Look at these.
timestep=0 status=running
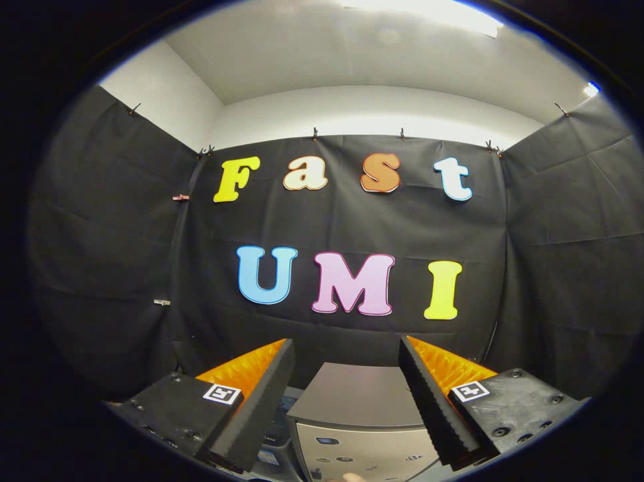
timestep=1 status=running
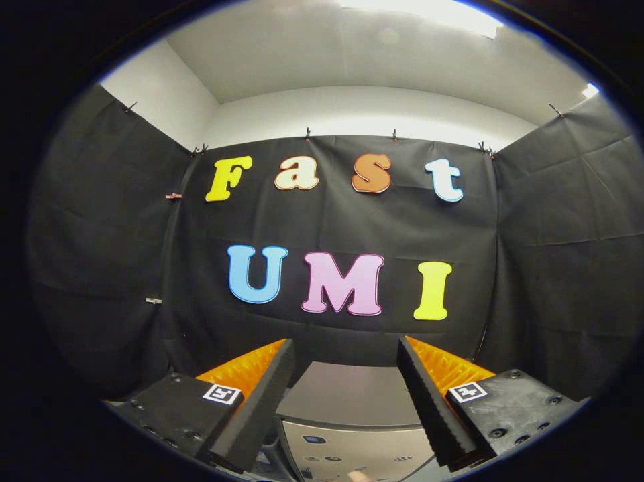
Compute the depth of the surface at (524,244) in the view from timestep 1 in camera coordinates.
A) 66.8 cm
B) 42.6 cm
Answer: A
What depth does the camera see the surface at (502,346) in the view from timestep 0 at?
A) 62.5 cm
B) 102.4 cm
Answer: A
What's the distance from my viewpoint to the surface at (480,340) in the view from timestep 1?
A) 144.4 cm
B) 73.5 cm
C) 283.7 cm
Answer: B
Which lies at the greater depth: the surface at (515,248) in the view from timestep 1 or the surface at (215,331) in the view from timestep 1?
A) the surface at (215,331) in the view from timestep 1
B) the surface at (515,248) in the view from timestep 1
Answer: A
